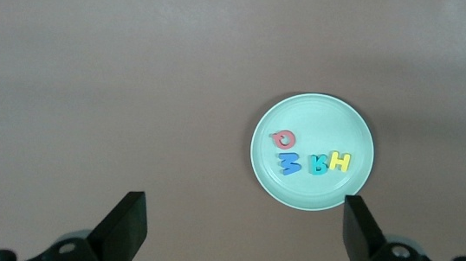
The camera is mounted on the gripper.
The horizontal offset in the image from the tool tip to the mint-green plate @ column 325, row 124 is 11 centimeters right.
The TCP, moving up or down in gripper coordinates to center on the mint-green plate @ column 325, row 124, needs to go 4 centimeters down.
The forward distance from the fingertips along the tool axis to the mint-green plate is 40 centimeters.
